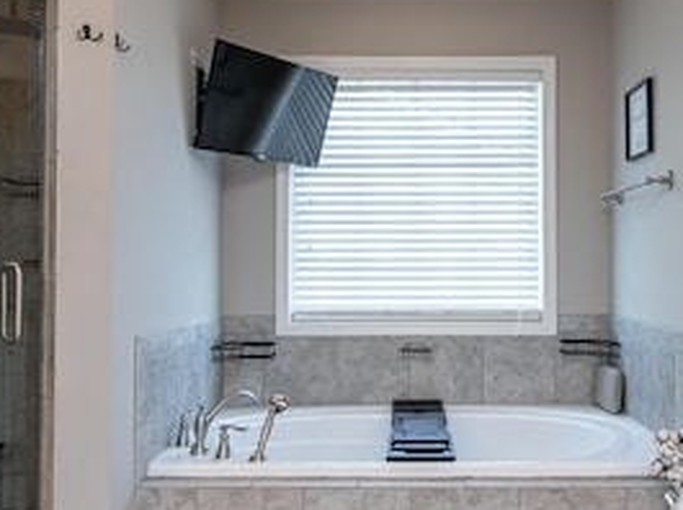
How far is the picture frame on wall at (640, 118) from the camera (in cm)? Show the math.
Opposite edges: (639, 80), (638, 159)
Physical span: about 31.6 cm
Apparent span = sqrt((639 - 638)^2 + (159 - 80)^2) = 79 px
Focal length: about 740 px
Depth = focal length * physical span / apparent span = 740 * 31.6 / 79 = 296.0 cm
